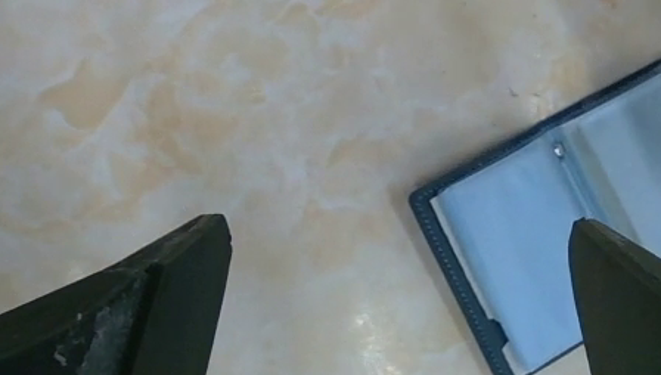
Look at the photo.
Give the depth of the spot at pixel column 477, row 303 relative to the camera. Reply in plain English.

29.0 cm or so.

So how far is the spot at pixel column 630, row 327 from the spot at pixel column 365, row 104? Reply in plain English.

Best guess: 21.4 cm.

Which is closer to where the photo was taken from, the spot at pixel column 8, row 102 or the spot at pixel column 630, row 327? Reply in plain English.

the spot at pixel column 630, row 327

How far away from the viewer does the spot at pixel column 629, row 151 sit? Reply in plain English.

29.2 cm, roughly.

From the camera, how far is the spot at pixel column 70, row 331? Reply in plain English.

8.6 cm or so.

